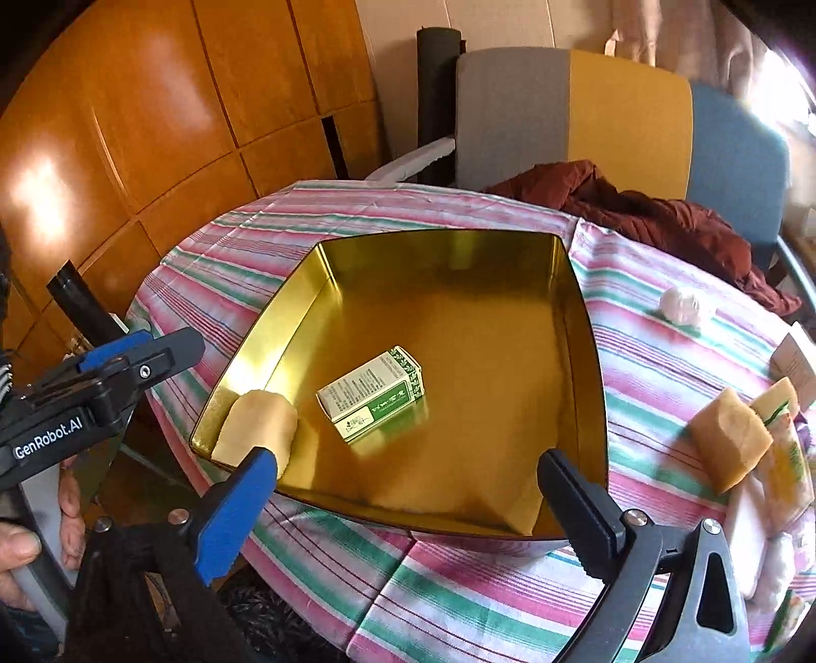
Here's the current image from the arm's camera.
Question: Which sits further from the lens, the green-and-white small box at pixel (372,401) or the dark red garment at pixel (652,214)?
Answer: dark red garment

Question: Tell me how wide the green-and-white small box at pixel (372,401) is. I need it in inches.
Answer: 1.7

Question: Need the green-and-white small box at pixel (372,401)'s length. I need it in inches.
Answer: 2.8

